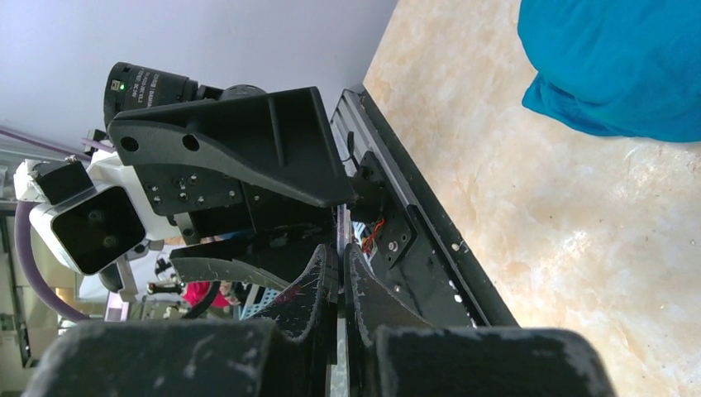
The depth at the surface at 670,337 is 8 in.
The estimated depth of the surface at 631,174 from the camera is 10 in.
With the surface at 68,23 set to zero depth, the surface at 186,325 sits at -20 in.
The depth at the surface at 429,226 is 17 in.
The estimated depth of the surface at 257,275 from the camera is 7 in.
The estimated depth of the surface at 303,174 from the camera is 6 in.
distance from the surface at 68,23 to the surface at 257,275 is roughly 24 in
